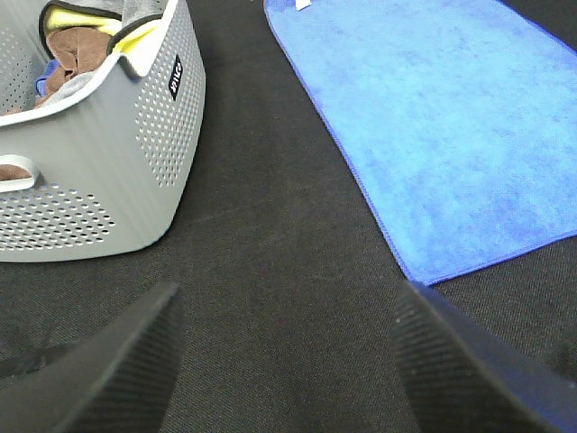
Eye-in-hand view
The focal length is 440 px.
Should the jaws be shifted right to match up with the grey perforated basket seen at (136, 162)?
no
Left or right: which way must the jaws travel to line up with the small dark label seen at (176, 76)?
left
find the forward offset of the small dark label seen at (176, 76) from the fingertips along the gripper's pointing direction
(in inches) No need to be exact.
15 inches
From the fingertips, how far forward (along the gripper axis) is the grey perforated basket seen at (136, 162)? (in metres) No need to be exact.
0.27 metres
